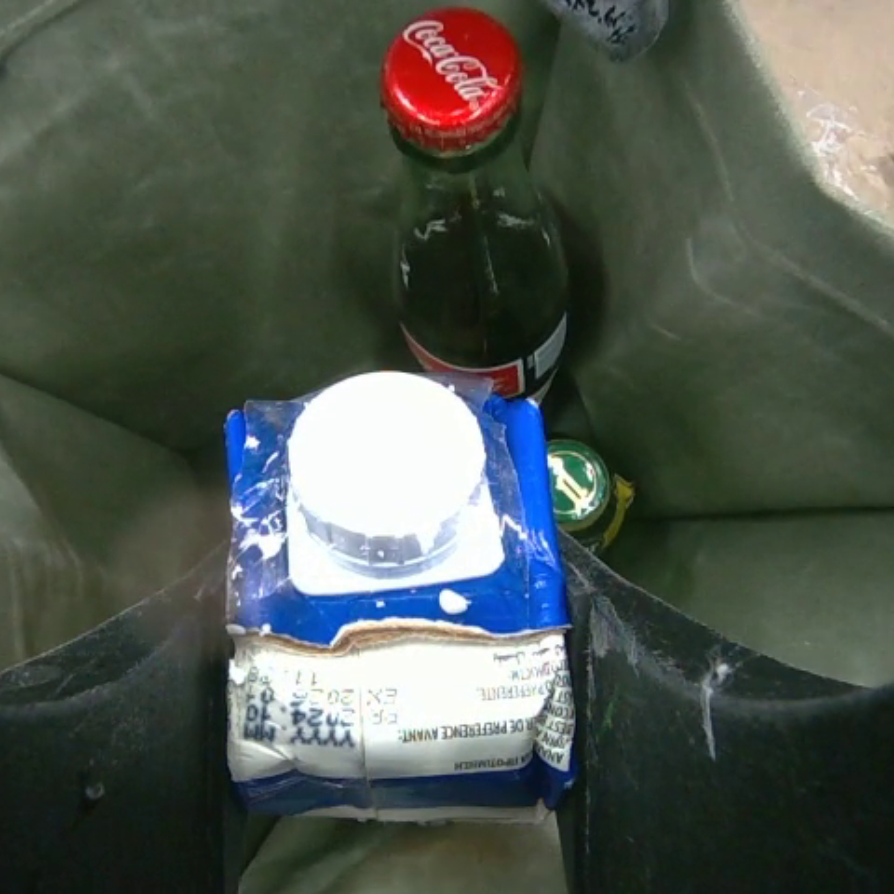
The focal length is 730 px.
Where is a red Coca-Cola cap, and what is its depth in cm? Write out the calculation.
Pixel: (455, 66)
Opposite edges: (382, 80), (520, 80)
Apparent span = 520 − 382 = 138 px
True span ≈ 2.6 cm
Depth = focal length × true span / apparent span = 730 × 2.6 / 138 = 13.8 cm
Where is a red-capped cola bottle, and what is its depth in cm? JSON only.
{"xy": [479, 259], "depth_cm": 21.3}
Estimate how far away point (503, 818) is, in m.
0.104
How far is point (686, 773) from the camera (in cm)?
6.5
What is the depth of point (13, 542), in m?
0.192
